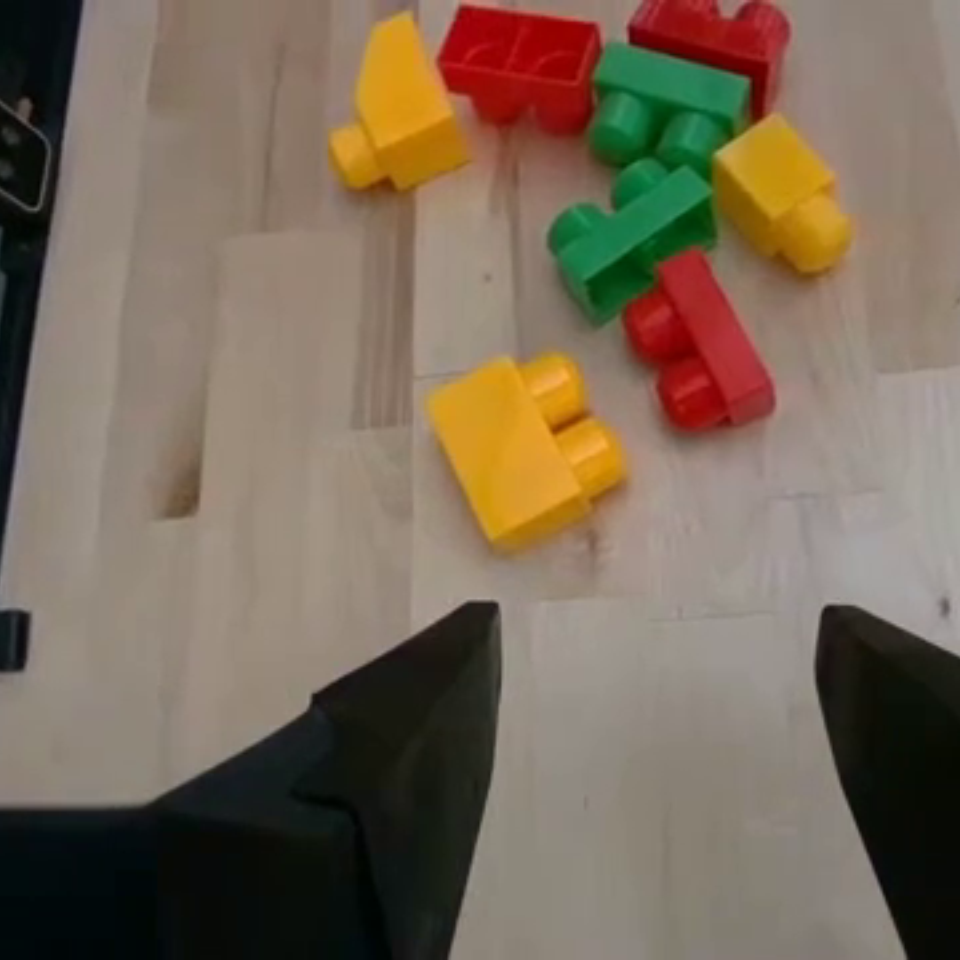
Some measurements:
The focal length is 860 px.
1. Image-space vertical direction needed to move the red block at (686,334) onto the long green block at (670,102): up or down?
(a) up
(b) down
a
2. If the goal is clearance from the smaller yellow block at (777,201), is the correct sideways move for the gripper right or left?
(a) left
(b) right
a
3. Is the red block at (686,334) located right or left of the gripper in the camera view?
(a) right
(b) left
a
